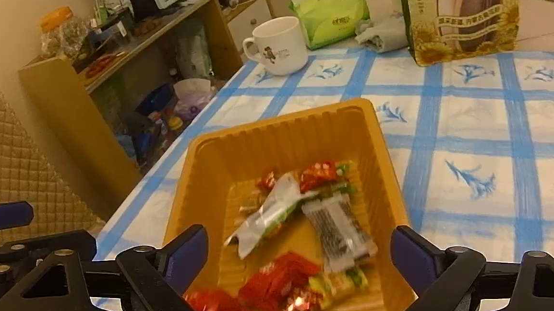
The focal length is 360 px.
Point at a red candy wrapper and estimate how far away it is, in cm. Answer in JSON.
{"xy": [320, 173], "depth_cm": 38.3}
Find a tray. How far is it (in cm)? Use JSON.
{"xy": [224, 165], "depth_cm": 42.5}
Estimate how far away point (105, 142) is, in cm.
87.3
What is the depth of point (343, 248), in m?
0.300
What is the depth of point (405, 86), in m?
0.504
